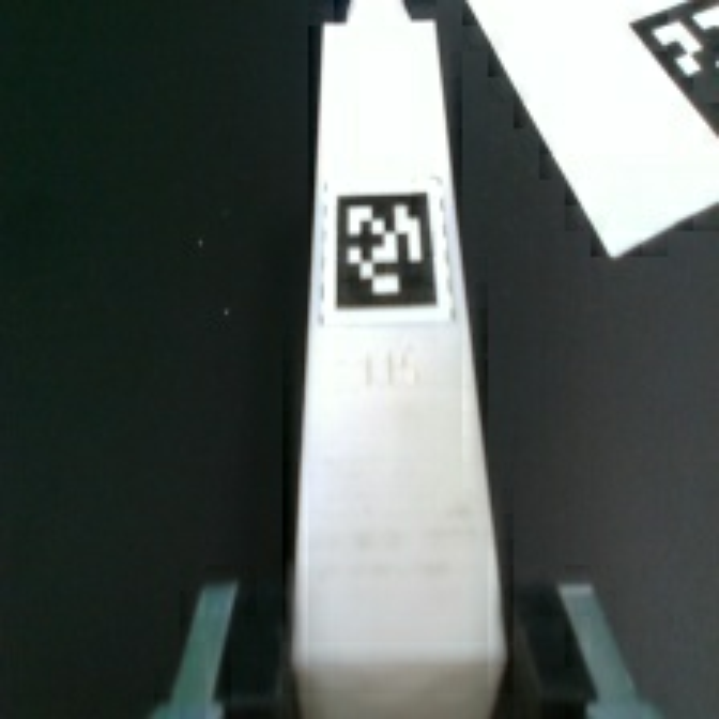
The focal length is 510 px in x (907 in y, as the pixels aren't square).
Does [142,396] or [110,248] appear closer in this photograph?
[142,396]

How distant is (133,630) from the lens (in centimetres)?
10.9

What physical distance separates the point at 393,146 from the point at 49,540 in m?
0.094

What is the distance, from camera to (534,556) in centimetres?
11.1

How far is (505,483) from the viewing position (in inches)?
4.68

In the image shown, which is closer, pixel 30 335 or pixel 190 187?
pixel 30 335

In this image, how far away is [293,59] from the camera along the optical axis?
0.197 meters

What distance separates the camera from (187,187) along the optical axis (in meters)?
0.169

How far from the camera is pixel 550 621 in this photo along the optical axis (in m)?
0.079

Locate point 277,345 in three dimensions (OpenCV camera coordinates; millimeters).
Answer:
(-24, -1, 139)

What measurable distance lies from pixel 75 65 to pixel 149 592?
148mm

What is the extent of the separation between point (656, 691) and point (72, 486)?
132mm

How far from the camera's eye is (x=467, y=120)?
17.6 cm

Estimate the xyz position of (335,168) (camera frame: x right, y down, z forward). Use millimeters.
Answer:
(-6, -21, 103)

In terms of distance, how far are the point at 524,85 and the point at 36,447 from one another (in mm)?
165

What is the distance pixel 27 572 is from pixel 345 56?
0.099m

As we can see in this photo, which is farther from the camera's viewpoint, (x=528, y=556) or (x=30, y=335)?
(x=30, y=335)

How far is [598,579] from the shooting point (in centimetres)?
10.9

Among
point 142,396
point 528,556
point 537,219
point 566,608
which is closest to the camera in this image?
point 566,608

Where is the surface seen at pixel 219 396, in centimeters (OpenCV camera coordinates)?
(-3.8, 0.6, 13.3)

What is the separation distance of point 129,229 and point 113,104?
4.7cm

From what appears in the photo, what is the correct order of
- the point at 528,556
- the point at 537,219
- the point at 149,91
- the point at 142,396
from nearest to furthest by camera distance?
the point at 528,556
the point at 142,396
the point at 537,219
the point at 149,91

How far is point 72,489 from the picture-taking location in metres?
0.124
